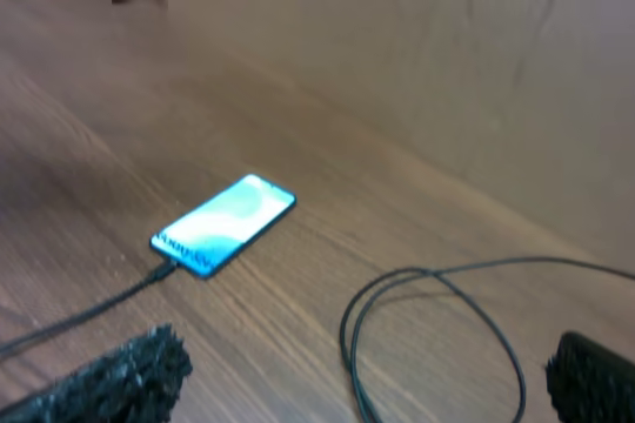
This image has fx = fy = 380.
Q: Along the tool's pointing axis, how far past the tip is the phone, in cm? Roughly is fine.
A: Approximately 27 centimeters
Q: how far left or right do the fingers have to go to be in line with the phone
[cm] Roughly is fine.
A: 18 centimeters left
